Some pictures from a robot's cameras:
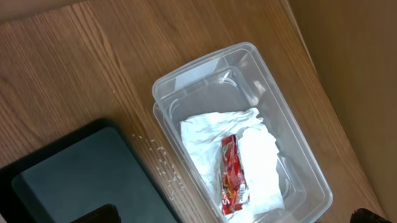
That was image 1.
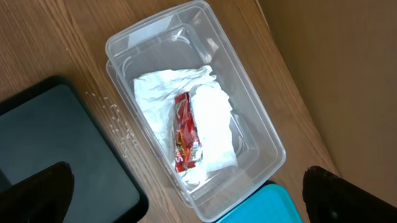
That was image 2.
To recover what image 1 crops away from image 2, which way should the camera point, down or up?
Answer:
Down.
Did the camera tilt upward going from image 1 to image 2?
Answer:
No.
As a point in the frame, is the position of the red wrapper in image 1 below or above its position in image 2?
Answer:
Below.
